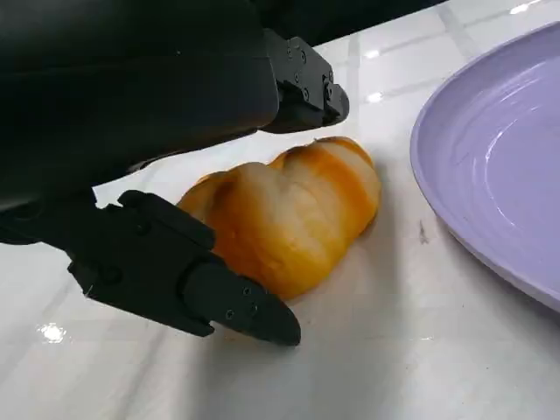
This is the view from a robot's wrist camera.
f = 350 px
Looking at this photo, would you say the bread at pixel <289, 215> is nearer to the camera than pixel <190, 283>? No.
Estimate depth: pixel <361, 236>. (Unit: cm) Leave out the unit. 15.9
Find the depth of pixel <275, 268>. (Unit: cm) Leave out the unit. 13.0
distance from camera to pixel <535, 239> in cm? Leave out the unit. 12.4
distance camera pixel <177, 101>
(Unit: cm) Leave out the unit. 6.7
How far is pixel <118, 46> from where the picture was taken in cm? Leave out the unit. 6.0
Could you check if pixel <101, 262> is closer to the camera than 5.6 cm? No.
